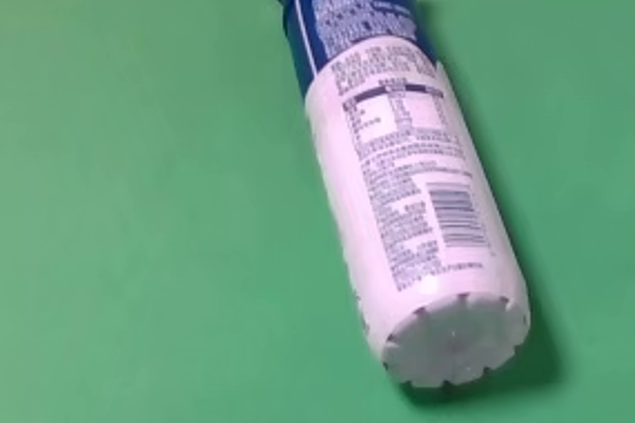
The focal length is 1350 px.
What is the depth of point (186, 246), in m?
0.411
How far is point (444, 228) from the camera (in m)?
0.368
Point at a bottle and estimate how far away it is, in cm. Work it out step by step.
Pixel: (437, 283)
Opposite edges: (321, 166), (462, 118)
Size in the image = √((462 − 321)² + (166 − 118)²) = 149 px
Physical size ≈ 4.3 cm
Depth = focal length × physical size ÷ size in the image = 1350 × 4.3 ÷ 149 = 39.0 cm
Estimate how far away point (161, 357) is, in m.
0.393
